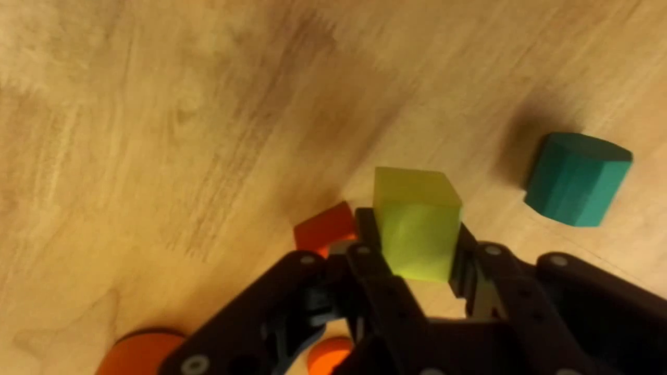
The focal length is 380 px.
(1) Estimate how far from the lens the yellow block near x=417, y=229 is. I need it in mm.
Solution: 139 mm
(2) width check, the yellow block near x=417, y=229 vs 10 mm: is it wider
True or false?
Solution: true
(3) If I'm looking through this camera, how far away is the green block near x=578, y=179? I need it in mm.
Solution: 186 mm
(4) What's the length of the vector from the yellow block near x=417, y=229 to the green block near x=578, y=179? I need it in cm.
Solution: 10.2 cm
